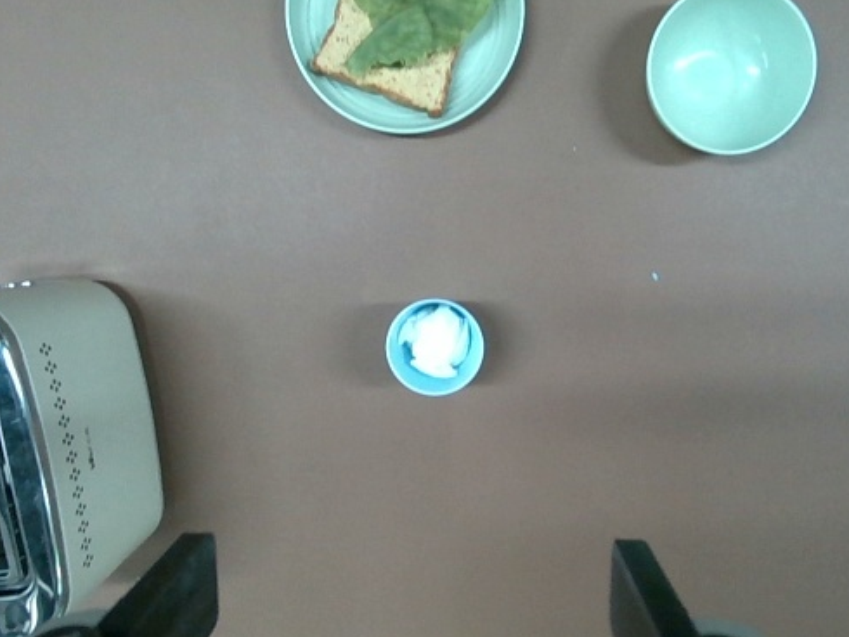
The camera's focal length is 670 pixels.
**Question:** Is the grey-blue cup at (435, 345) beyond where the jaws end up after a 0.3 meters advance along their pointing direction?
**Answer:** Yes.

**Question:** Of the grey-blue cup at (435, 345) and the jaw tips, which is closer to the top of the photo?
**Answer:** The grey-blue cup at (435, 345).

